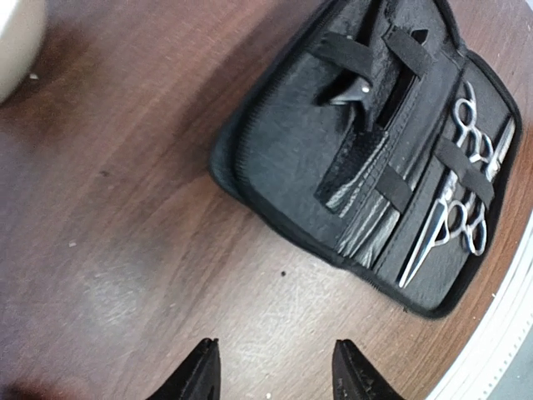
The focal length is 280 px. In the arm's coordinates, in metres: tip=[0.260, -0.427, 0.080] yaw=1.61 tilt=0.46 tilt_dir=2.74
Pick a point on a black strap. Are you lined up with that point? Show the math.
Black strap: at (472, 179)
Spot straight below the gripper: (252, 297)
Gap right in the picture ≈ 0.167 m
Gap up in the picture ≈ 0.075 m
Picture right, in the arm's axes = (cos(yaw), sin(yaw)) = (cos(1.61), sin(1.61)) = (-0.039, 0.999)
Picture up, in the arm's axes = (-sin(yaw), cos(yaw)) = (-0.999, -0.039)
Move = gap right × picture right + gap up × picture up = 0.167 × (-0.039, 0.999) + 0.075 × (-0.999, -0.039) = (-0.081, 0.164) m
Target = tip + move = (0.260, -0.427) + (-0.081, 0.164) = (0.179, -0.263) m
Length of the move = √((-0.081)² + 0.164²) = 0.183 m
Lined up (within 0.02 m)? 0.183 ≥ 0.02, so no
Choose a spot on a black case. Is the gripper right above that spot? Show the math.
Black case: at (286, 149)
Spot straight below the gripper: (252, 297)
Gap right in the picture ≈ 0.015 m
Gap up in the picture ≈ 0.083 m
Picture right, in the arm's axes = (cos(yaw), sin(yaw)) = (cos(1.61), sin(1.61)) = (-0.039, 0.999)
Picture up, in the arm's axes = (-sin(yaw), cos(yaw)) = (-0.999, -0.039)
Move = gap right × picture right + gap up × picture up = 0.015 × (-0.039, 0.999) + 0.083 × (-0.999, -0.039) = (-0.084, 0.012) m
Target = tip + move = (0.260, -0.427) + (-0.084, 0.012) = (0.176, -0.415) m
Length of the move = √((-0.084)² + 0.012²) = 0.085 m
Lined up (within 0.02 m)? 0.085 ≥ 0.02, so no
